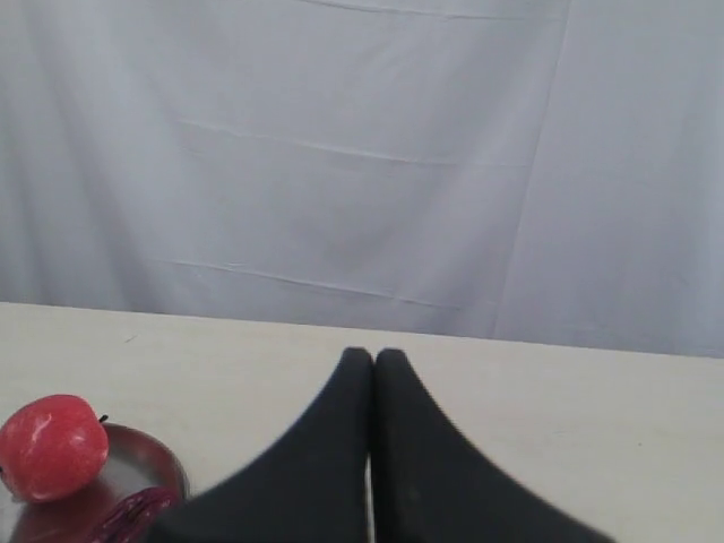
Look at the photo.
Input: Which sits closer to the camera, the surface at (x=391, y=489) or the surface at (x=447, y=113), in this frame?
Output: the surface at (x=391, y=489)
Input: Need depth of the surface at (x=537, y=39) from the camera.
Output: 899 millimetres
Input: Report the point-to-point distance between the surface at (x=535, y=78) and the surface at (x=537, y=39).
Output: 60 millimetres
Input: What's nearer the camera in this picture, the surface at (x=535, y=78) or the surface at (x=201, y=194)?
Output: the surface at (x=535, y=78)
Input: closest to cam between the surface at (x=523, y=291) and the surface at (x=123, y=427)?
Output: the surface at (x=123, y=427)
